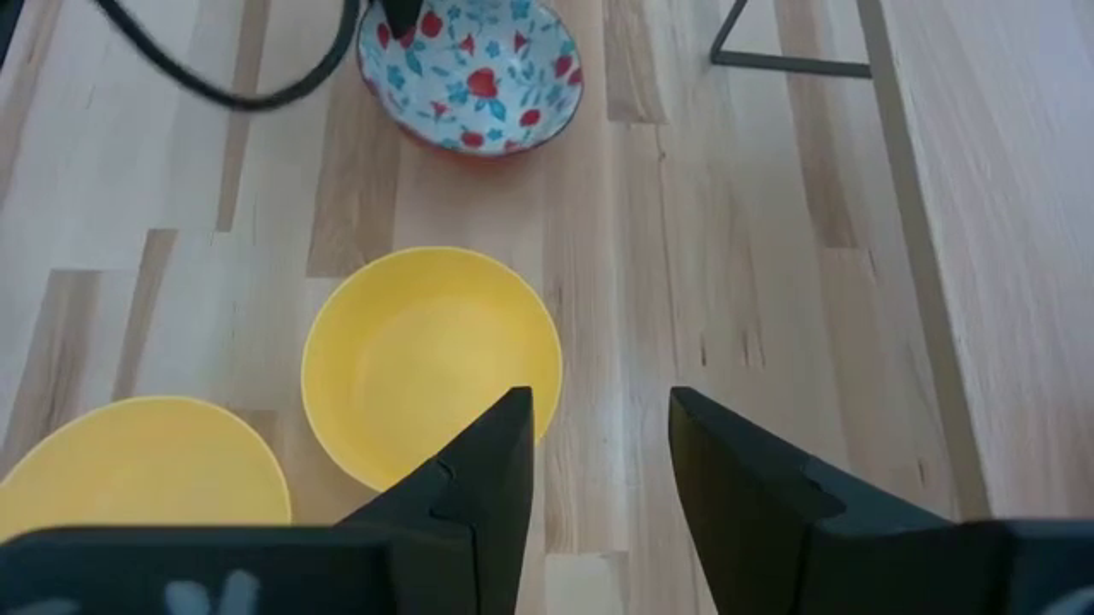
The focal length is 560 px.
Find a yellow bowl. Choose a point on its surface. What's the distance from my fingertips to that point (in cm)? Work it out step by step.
Where the fingertips would meet: at (599, 405), depth: about 10.9 cm
Yellow bowl: at (435, 335), depth: about 30.3 cm
Forward = object depth - fingertip depth = 30.3 - 10.9 = 19.4 cm
Right of the fingertips: about -7.1 cm
Down from the fingertips: about -0.5 cm
Straight-line distance = sqrt(forward^2 + right^2 + down^2) = sqrt(19.4^2 + (-7.1)^2 + (-0.5)^2) = 20.7 cm
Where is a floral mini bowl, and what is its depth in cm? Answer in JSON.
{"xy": [476, 84], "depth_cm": 33.9}
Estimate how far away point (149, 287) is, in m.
0.297
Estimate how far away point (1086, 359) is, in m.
0.183
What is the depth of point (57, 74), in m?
0.327
